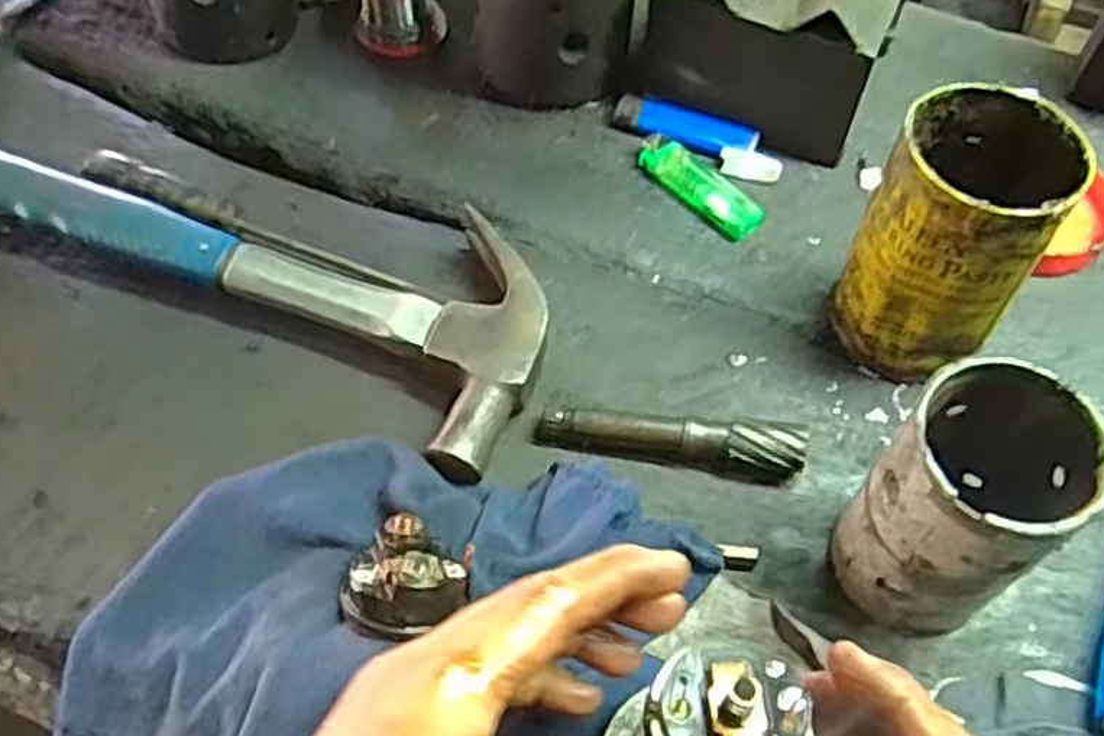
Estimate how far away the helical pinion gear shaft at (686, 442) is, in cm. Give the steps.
Edges: (538, 416), (806, 461)
True span ~ 12.0 cm
Apparent span = sqrt((806 - 538)**2 + (461 - 416)**2) = 272 px
Focal length ~ 960 px
Distance = focal length * true span / apparent span = 960 * 12.0 / 272 = 42.4 cm
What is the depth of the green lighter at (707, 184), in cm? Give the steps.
Edges: (643, 144), (753, 232)
True span ~ 7.6 cm
Apparent span = sqrt((753 - 643)**2 + (232 - 144)**2) = 141 px
Distance = focal length * true span / apparent span = 960 * 7.6 / 141 = 51.7 cm
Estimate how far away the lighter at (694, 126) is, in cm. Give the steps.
Edges: (614, 107), (754, 149)
True span ~ 8.1 cm
Apparent span = sqrt((754 - 614)**2 + (149 - 107)**2) = 146 px
Distance = focal length * true span / apparent span = 960 * 8.1 / 146 = 53.3 cm
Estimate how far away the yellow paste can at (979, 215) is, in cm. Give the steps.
Edges: (1024, 90), (890, 381)
True span ~ 14.3 cm
Apparent span = sqrt((1024 - 890)**2 + (381 - 90)**2) = 320 px
Distance = focal length * true span / apparent span = 960 * 14.3 / 320 = 42.9 cm
